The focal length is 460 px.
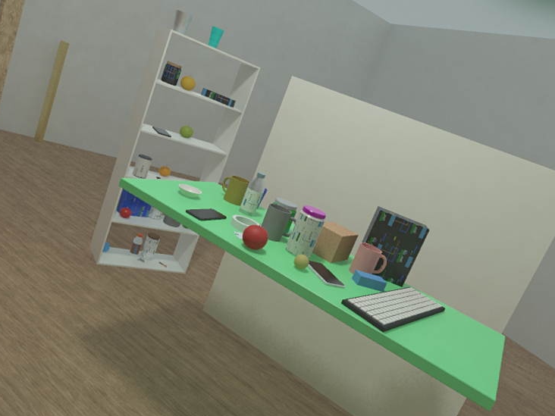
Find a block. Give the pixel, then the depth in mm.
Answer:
(368, 280), 1391 mm

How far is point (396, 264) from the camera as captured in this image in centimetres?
152.7

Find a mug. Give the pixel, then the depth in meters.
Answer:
(367, 259), 1.451 meters

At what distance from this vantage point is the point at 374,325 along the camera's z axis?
113.1cm

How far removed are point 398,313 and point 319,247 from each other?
1.198 feet

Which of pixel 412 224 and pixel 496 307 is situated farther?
pixel 496 307

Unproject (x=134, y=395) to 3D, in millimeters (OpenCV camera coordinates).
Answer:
(-507, 668, 1642)

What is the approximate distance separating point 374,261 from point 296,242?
260mm

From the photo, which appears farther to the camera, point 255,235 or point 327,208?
point 327,208

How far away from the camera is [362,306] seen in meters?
1.188

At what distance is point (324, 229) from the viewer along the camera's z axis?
1.504 m

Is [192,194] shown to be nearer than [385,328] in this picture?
No

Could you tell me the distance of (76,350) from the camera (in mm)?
1748

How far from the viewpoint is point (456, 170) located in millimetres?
1815

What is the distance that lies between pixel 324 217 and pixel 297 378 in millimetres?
1058

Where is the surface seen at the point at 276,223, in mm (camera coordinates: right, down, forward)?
(-4, 51, 1469)

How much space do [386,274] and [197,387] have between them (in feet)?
2.867

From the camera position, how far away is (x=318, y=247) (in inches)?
59.66

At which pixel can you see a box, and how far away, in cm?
(395, 243), 151.5 cm

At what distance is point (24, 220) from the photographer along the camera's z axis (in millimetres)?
2599
